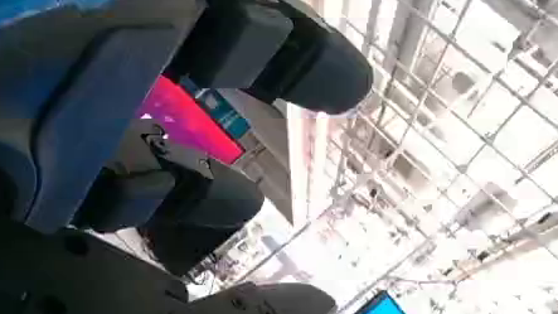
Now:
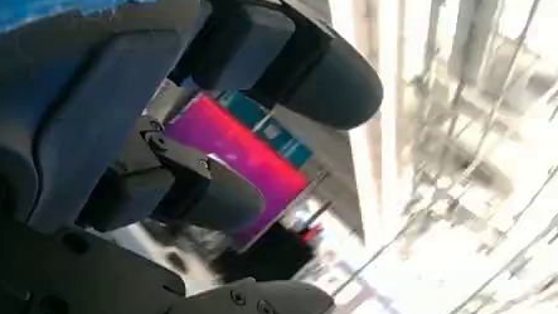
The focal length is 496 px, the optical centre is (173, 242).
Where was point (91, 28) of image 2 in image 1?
on the gripper
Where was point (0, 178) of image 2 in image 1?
on the gripper
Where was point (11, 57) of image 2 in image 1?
on the gripper
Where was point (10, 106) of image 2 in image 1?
on the gripper
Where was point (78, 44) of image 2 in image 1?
on the gripper
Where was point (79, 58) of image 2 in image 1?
on the gripper
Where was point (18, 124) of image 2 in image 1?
on the gripper
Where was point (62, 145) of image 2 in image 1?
on the gripper
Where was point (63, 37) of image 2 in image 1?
on the gripper
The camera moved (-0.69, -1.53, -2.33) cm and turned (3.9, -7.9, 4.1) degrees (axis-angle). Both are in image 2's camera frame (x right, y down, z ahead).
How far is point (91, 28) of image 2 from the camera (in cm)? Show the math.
Same point in image 1: it moves with the camera, so can't triangulate
Depth by eye ≈ 6.0 cm
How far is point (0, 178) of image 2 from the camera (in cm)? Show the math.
Same point in image 1: it moves with the camera, so can't triangulate
Depth by eye ≈ 6.8 cm
